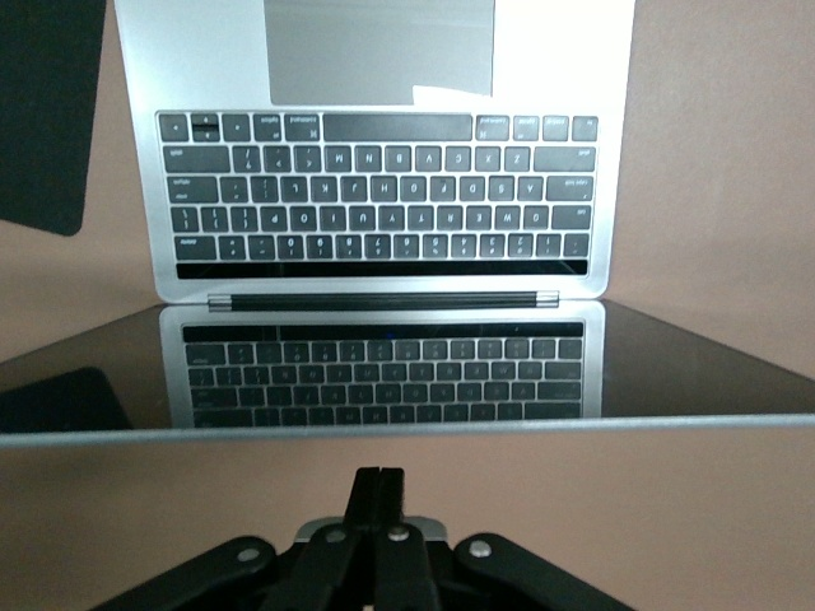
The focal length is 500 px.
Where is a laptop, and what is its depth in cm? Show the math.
Position in the image: (380, 178)
Edges: (147, 213), (613, 213)
Size in pixels = 613 - 147 = 466 px
Physical size ≈ 30.2 cm
Depth = focal length × physical size / size in pixels = 500 × 30.2 / 466 = 32.4 cm
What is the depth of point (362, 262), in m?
0.326
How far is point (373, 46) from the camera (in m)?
0.293
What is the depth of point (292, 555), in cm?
11.7
